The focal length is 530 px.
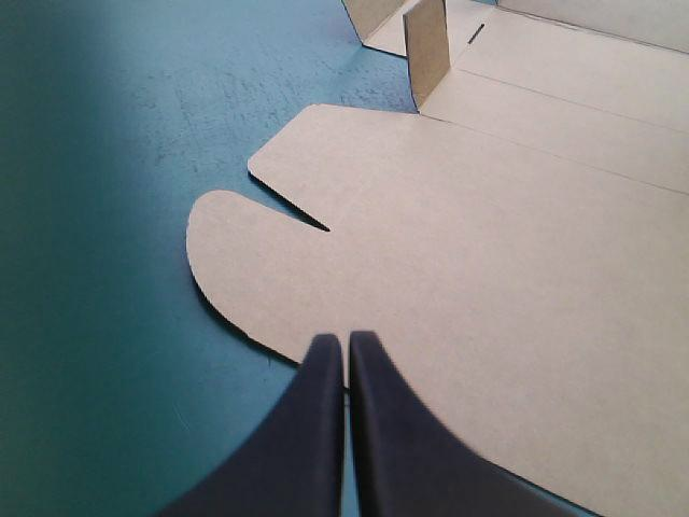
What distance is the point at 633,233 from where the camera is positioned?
40.0 cm

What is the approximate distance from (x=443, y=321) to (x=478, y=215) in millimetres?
106

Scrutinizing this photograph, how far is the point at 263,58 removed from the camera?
1.851 feet

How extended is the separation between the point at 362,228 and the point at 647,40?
463 millimetres

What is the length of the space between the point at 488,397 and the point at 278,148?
26.5 cm

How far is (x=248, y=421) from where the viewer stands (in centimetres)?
28.6

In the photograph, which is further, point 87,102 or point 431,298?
point 87,102

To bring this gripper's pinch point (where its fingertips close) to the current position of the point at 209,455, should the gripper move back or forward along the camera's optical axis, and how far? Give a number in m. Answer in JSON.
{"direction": "forward", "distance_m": 0.153}

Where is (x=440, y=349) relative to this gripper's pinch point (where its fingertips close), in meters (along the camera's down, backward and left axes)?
(0.040, -0.202, -0.059)

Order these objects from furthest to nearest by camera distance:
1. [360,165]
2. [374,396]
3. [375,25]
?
[375,25]
[360,165]
[374,396]

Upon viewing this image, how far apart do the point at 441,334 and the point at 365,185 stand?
14.6 centimetres

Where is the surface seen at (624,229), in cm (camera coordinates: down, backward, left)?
(-0.1, -40.3, -21.3)

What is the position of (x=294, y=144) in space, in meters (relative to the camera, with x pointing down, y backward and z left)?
(-0.075, -0.460, 0.040)

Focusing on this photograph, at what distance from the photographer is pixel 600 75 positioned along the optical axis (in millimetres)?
562

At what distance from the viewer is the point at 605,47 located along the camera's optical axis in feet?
1.996

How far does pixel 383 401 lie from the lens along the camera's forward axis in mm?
86

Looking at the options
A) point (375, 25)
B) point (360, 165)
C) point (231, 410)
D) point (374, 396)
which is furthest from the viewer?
point (375, 25)

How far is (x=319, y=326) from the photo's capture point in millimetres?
330

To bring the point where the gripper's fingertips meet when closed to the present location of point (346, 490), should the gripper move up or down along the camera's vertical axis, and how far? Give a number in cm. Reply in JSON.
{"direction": "down", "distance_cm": 9.4}

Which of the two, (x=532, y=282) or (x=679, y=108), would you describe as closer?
(x=532, y=282)

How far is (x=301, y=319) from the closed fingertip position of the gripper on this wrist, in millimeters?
216

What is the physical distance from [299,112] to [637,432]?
1.184ft

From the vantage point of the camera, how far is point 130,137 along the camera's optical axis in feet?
1.505

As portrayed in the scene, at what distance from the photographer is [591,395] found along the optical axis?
305 mm

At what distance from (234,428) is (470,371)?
0.452 ft

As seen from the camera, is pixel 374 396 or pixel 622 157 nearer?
pixel 374 396

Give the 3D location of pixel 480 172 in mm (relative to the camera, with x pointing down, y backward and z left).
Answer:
(-49, -444, -117)
